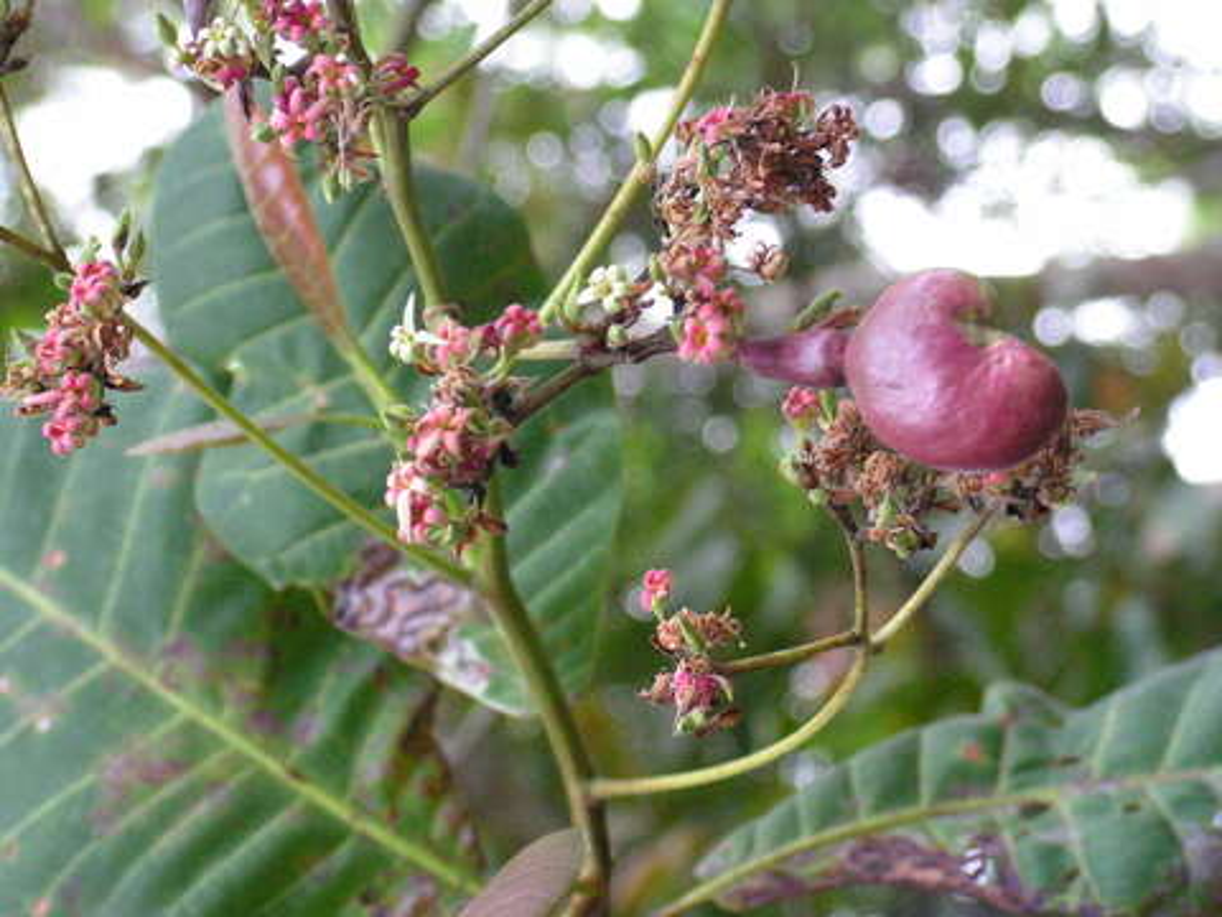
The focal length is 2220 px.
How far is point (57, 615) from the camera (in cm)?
44.0
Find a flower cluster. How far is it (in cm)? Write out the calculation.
Position in the image: (915, 485)
Opposite edges: (782, 462), (1075, 487)
Size in the image = sqrt((1075 - 782)**2 + (487 - 462)**2) = 294 px
Real size ~ 4.4 cm
Depth = focal length * real size / size in the image = 2220 * 4.4 / 294 = 33.2 cm
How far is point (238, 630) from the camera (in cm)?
44.4
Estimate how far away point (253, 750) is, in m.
0.438
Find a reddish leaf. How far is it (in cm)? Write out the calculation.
Position in the image: (286, 220)
Opposite edges: (227, 92), (344, 345)
Size in the image = sqrt((344 - 227)**2 + (345 - 92)**2) = 279 px
Real size ~ 4.8 cm
Depth = focal length * real size / size in the image = 2220 * 4.8 / 279 = 38.2 cm
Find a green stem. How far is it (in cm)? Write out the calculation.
Position in the image: (841, 689)
Opposite edges: (596, 796), (994, 510)
Size in the image = sqrt((994 - 596)**2 + (796 - 510)**2) = 490 px
Real size ~ 8.0 cm
Depth = focal length * real size / size in the image = 2220 * 8.0 / 490 = 36.2 cm
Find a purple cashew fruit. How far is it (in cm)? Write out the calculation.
Position in the image: (930, 375)
Opposite edges: (744, 342), (1065, 413)
Size in the image = sqrt((1065 - 744)**2 + (413 - 342)**2) = 329 px
Real size ~ 4.4 cm
Depth = focal length * real size / size in the image = 2220 * 4.4 / 329 = 29.7 cm
